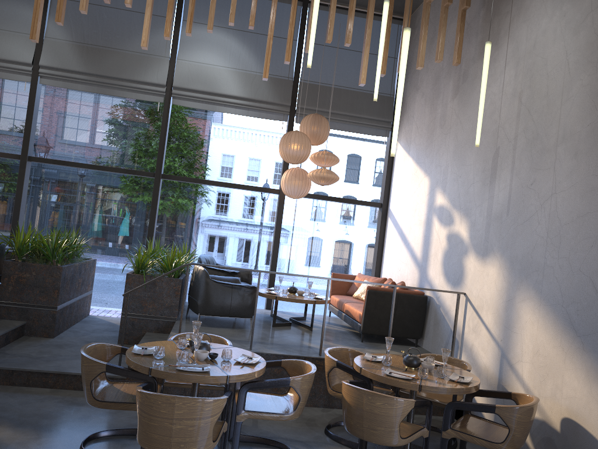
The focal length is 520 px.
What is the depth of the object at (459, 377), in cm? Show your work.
Edge pixels: (449, 376), (471, 380)
Actual size ~ 18.5 cm
Apparent size = sqrt((471 - 449)**2 + (380 - 376)**2) = 22 px
Depth = focal length * actual size / apparent size = 520 * 18.5 / 22 = 437.3 cm
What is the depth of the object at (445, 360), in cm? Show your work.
Edge pixels: (443, 348), (444, 376)
Actual size ~ 24.3 cm
Apparent size = sqrt((444 - 443)**2 + (376 - 348)**2) = 28 px
Depth = focal length * actual size / apparent size = 520 * 24.3 / 28 = 451.3 cm
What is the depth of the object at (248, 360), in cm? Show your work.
Edge pixels: (235, 359), (260, 360)
Actual size ~ 19.6 cm
Apparent size = sqrt((260 - 235)**2 + (360 - 359)**2) = 25 px
Depth = focal length * actual size / apparent size = 520 * 19.6 / 25 = 407.7 cm
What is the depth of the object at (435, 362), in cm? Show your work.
Edge pixels: (421, 361), (446, 362)
Actual size ~ 23.6 cm
Apparent size = sqrt((446 - 421)**2 + (362 - 361)**2) = 25 px
Depth = focal length * actual size / apparent size = 520 * 23.6 / 25 = 490.9 cm
